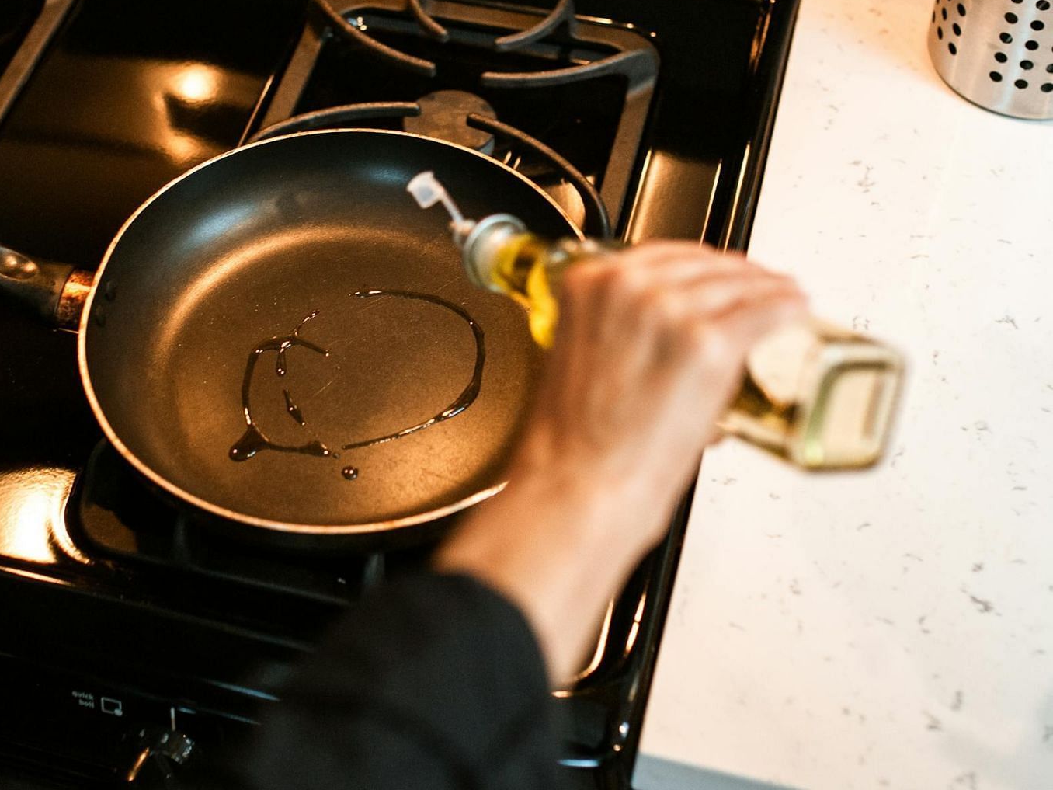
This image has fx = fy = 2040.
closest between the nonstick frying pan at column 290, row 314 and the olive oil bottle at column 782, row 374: olive oil bottle
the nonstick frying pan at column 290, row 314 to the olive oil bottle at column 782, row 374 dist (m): 0.362
